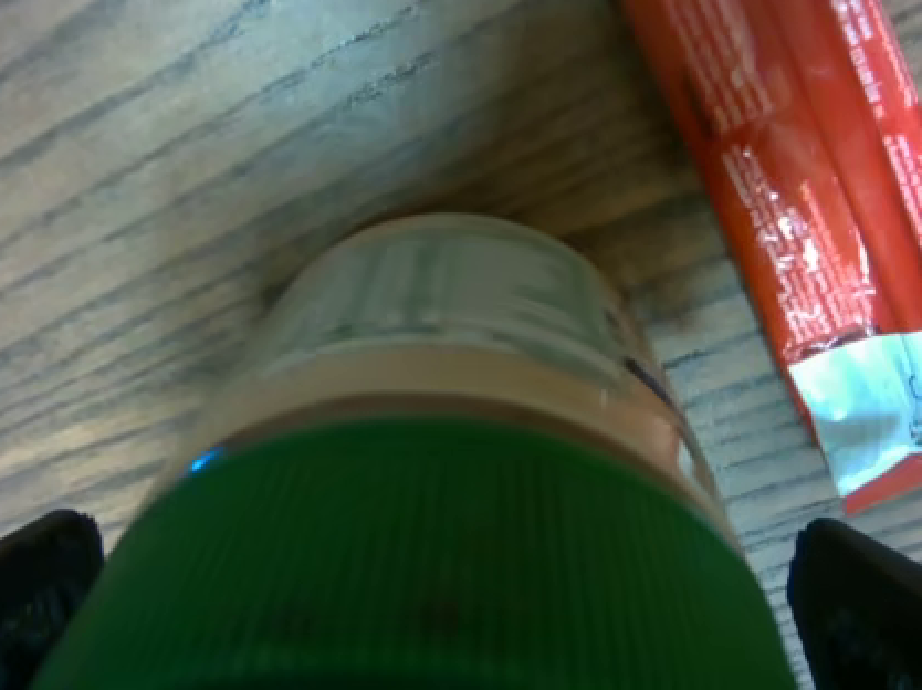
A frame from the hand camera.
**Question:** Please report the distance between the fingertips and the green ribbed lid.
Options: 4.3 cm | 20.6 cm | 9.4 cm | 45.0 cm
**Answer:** 4.3 cm

